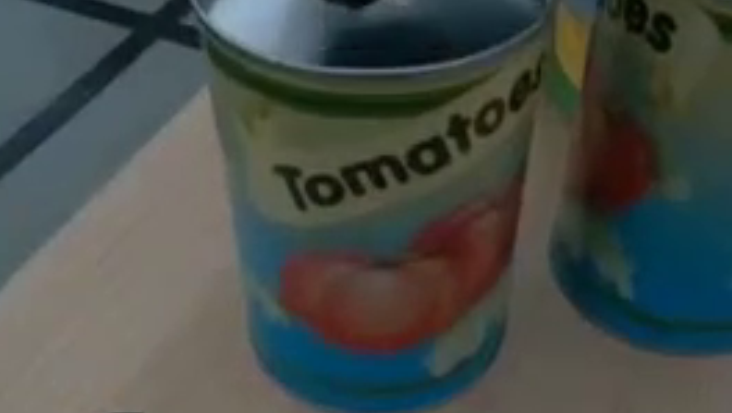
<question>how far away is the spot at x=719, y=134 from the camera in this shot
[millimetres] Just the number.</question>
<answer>174</answer>
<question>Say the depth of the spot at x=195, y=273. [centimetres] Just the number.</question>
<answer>24.2</answer>
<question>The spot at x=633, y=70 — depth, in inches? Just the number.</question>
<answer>7.1</answer>
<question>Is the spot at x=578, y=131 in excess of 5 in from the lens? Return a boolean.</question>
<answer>true</answer>
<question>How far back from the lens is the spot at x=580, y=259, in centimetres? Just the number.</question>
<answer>22.0</answer>
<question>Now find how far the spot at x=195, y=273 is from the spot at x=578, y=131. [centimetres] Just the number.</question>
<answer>10.6</answer>
